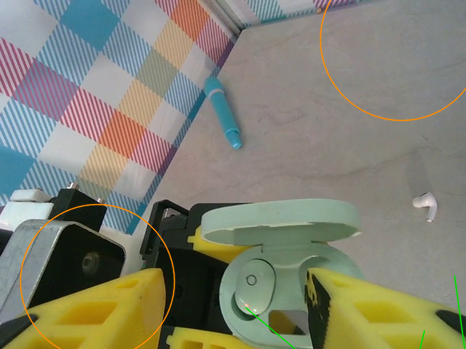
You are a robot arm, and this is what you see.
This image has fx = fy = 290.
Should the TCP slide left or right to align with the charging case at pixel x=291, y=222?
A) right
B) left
A
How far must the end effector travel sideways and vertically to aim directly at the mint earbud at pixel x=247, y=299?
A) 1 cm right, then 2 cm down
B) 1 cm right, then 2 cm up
A
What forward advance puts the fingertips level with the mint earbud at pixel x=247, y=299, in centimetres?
1 cm.
